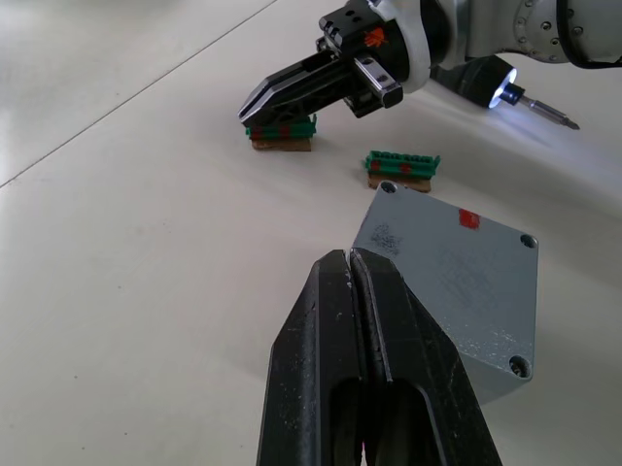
Prompt: Tell me the distance from the viewpoint to pixel (293,139). No need to be exact.
Response: 273 mm

Prompt: Tell me the distance from the viewpoint to pixel (239,286). No need to be exact.
Response: 206 mm

Prompt: Tell me the distance from the viewpoint to pixel (393,224). No need to be exact.
Response: 170 mm

Prompt: Tell me the distance from the viewpoint to pixel (556,142). No need to be exact.
Response: 322 mm

